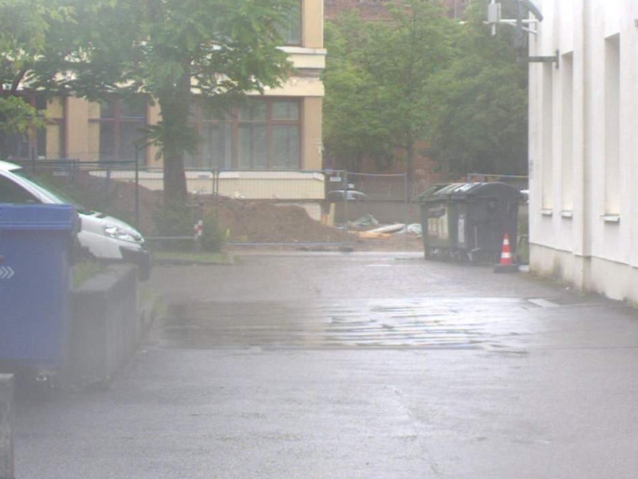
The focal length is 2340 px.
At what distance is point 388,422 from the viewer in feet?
49.8

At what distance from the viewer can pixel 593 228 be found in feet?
107

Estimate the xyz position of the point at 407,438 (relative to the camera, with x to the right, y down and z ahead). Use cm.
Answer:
(54, 121, 1434)

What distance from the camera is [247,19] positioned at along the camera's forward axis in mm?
45663

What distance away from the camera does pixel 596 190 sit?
31429 millimetres

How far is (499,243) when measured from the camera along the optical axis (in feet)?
133

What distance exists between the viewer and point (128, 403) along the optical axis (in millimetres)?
15930

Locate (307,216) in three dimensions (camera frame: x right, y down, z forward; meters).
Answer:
(-0.34, -0.65, 68.01)

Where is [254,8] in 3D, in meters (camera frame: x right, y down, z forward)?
(-1.26, -4.47, 45.73)

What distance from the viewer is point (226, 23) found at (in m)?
46.0

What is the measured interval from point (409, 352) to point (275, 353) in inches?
50.5

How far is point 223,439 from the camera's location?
1410cm

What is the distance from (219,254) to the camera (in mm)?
41154
